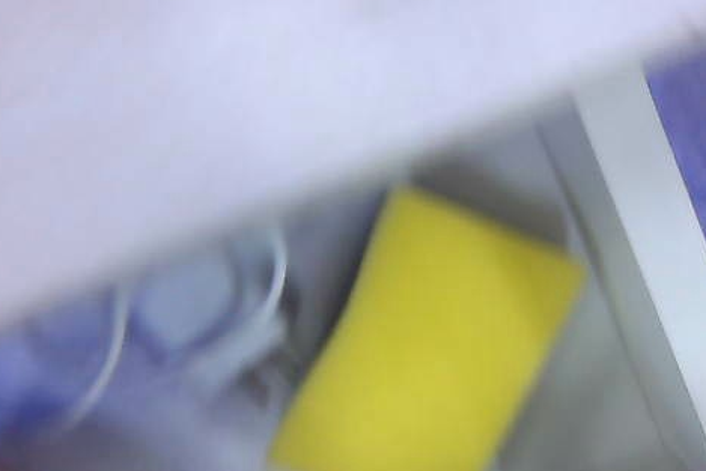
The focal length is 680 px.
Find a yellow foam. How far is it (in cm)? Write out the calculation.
Location: (410, 399)
Edges: (340, 321), (520, 406)
Apparent size = √((520 − 340)² + (406 − 321)²) = 199 px
Actual size ≈ 6.3 cm
Distance from the camera = focal length × actual size ÷ apparent size = 680 × 6.3 ÷ 199 = 21.5 cm
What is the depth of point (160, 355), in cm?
22.0
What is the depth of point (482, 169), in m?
0.238
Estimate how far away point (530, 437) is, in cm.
24.9
